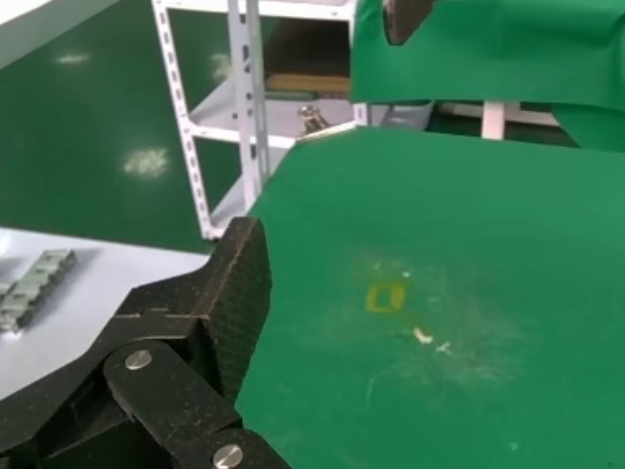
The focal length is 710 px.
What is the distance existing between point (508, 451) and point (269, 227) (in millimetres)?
309

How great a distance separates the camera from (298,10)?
145.8 cm

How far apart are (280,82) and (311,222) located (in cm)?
121.6

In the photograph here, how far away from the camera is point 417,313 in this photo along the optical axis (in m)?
0.570

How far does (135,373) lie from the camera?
111 millimetres

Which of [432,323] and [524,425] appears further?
[432,323]

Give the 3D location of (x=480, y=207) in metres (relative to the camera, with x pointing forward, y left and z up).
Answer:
(0.682, -0.166, 0.026)

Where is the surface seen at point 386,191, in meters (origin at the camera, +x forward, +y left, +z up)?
(0.709, -0.076, 0.043)

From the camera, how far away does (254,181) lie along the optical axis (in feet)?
2.445

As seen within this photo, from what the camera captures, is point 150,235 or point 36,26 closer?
point 36,26

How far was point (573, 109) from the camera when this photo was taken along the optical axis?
4.155 feet

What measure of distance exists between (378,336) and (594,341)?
17.0cm

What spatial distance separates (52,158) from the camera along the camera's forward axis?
94.18 inches

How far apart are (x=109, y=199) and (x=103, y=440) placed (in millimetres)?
2157

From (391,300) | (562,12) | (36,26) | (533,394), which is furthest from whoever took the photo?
(562,12)

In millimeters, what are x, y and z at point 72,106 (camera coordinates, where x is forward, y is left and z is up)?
(2669, 831, 457)

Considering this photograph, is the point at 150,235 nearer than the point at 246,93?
No

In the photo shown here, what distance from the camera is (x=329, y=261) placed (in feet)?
2.061

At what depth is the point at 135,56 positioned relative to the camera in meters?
3.008

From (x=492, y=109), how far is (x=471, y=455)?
3.512 feet

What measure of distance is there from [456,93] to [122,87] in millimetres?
1801

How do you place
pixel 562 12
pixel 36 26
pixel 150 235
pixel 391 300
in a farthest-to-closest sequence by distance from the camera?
1. pixel 150 235
2. pixel 562 12
3. pixel 391 300
4. pixel 36 26

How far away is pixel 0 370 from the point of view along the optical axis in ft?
2.343
